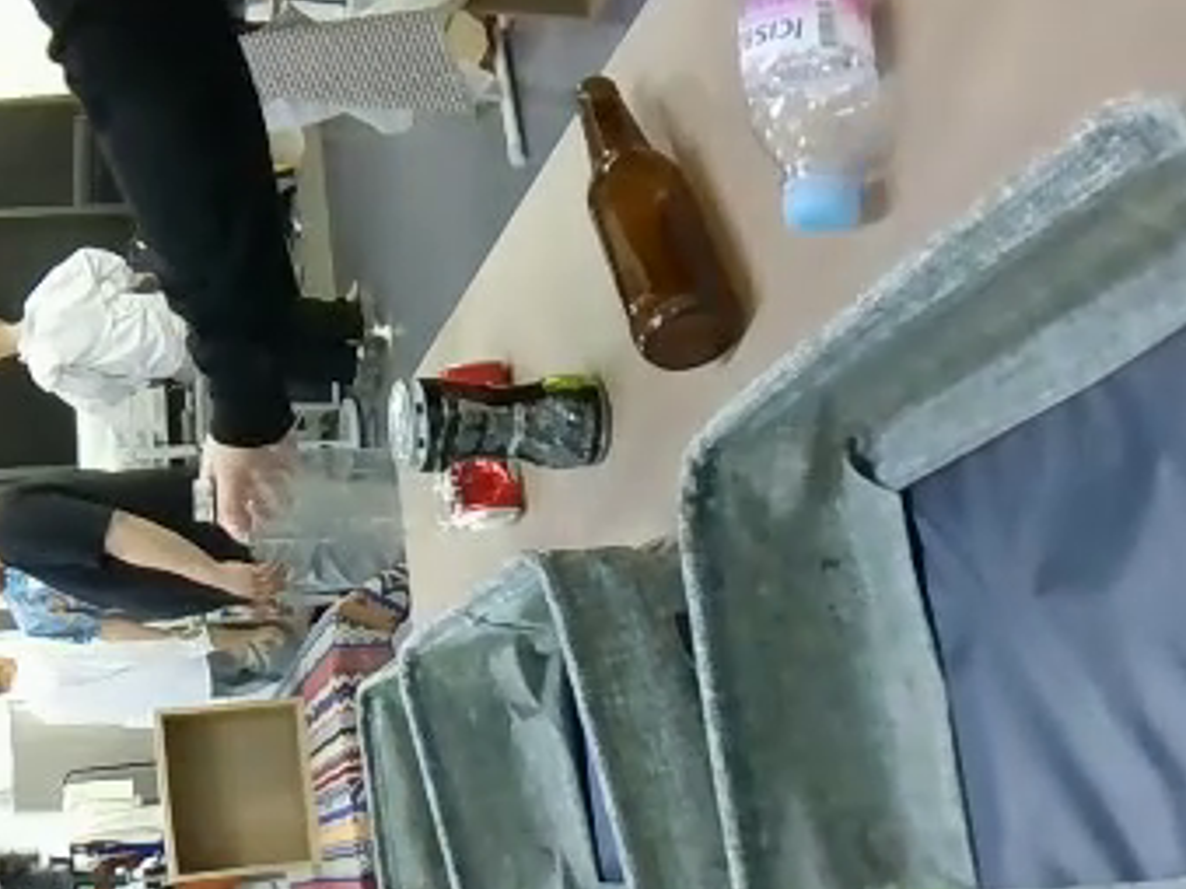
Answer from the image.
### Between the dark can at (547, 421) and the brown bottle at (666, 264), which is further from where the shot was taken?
the dark can

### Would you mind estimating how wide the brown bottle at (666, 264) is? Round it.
5 centimetres

